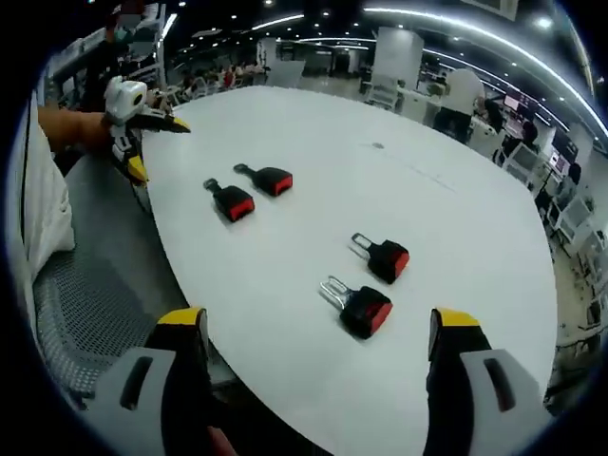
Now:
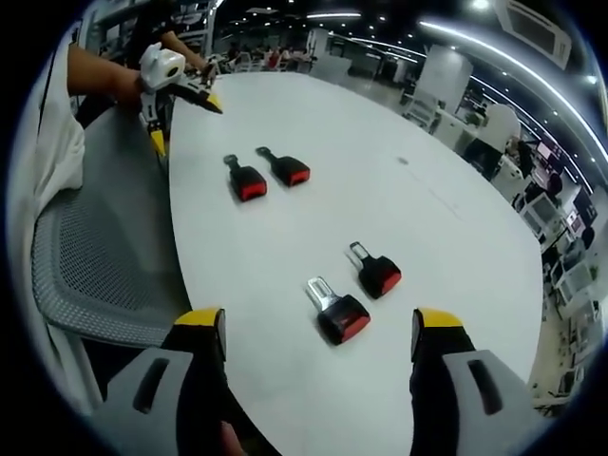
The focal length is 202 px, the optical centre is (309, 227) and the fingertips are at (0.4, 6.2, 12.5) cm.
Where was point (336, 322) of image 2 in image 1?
[360, 317]
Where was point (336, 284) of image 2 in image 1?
[349, 279]
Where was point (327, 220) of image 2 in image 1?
[321, 220]
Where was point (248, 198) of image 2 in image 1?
[237, 217]
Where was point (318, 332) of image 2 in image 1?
[344, 330]
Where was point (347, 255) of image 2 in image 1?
[351, 248]
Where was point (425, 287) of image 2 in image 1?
[434, 262]
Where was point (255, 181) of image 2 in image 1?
[241, 199]
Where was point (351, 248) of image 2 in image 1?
[353, 240]
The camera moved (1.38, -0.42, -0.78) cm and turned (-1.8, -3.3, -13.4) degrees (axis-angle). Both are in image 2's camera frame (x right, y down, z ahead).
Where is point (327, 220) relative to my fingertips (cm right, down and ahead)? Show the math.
Match in image 1: (321, 220)
Lens distortion: small
Corrected for the turn = (321, 220) rotated by (1.8, 3.3, 13.4) degrees = (335, 218)
Shift in x = 335 - 327 = 8 px, too small to triangulate
Depth ~ 34.7 cm
Right of the camera = (x - centre x) * depth / focal length = (327 - 309) * 34.7 / 202 = 3.1 cm
Down from the camera = (y - centre y) * depth / focal length = (220 - 227) * 34.7 / 202 = -1.2 cm
Offset = (right, down, depth) - fingertips = (3.1, -1.2, 34.7) - (0.4, 6.2, 12.5) = (2.7, -7.4, 22.2) cm
Between the fingers? no
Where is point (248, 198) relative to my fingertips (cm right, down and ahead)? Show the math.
Match in image 1: (237, 217)
Lens distortion: small
Corrected for the turn = (237, 217) rotated by (1.8, 3.3, 13.4) degrees = (254, 196)
Shift in x = 254 - 248 = 6 px, too small to triangulate
Depth ~ 33.5 cm
Right of the camera ~ -10.5 cm
Down from the camera ~ -5.1 cm
Offset = (right, down, depth) - fingertips = (-10.5, -5.1, 33.5) - (0.4, 6.2, 12.5) = (-10.9, -11.3, 21.0) cm
Between the fingers? no
